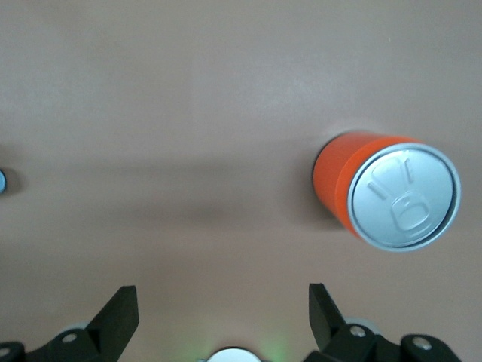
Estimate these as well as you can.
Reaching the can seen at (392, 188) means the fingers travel 24 cm right, 2 cm up and 27 cm forward.
